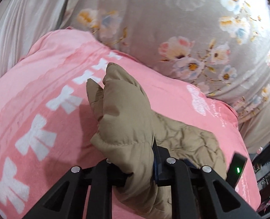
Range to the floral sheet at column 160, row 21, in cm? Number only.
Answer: 48.6
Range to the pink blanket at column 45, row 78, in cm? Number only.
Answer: 33.1
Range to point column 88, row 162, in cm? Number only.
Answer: 22.2
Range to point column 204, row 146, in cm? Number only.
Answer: 31.5
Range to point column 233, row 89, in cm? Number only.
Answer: 69.8
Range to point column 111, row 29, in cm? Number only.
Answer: 58.1
